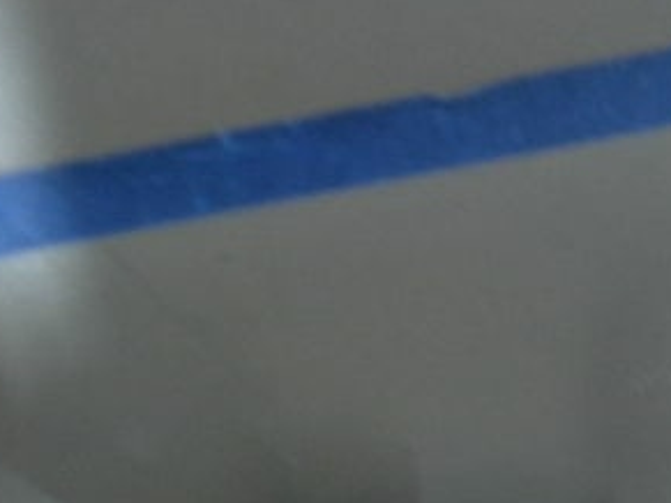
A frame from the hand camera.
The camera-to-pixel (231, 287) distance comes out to 13.4 centimeters.
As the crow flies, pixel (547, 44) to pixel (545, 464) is 5.8 centimeters.
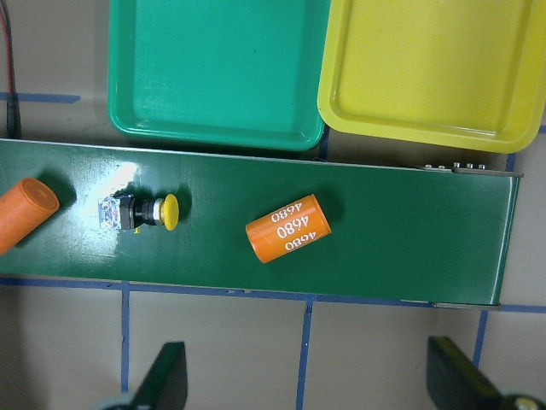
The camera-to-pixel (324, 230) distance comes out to 40.8 centimeters.
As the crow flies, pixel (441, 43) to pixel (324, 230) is 26.8 centimeters.
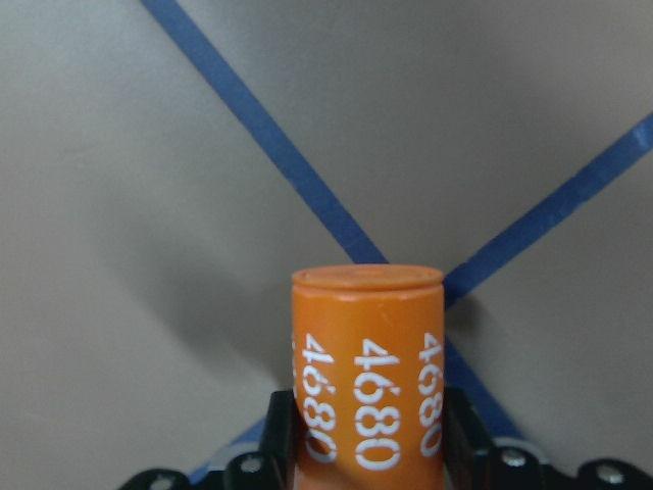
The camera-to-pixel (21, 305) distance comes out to 18.4 centimeters.
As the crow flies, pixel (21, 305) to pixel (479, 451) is 17.3 centimeters.
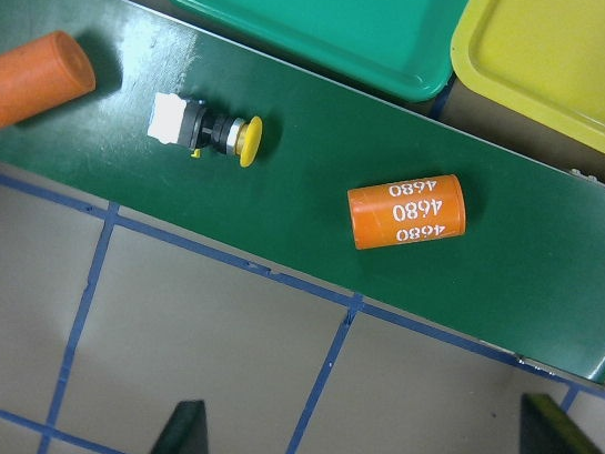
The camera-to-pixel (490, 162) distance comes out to 38.7 centimeters.
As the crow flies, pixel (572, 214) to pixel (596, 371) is 13.8 centimeters.
